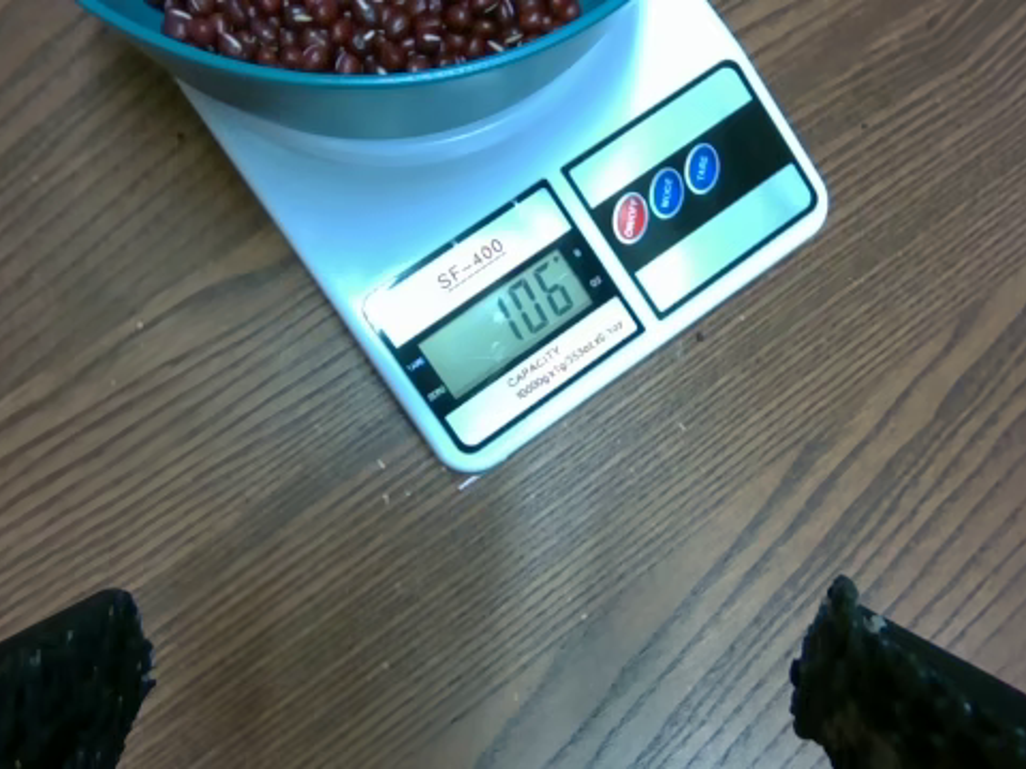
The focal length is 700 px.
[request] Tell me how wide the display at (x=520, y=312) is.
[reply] 2.1 centimeters.
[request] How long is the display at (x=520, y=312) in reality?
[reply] 5.2 centimeters.
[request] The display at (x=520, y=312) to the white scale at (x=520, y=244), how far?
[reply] 2.1 centimeters.
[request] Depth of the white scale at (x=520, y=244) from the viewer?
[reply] 20.9 centimeters.
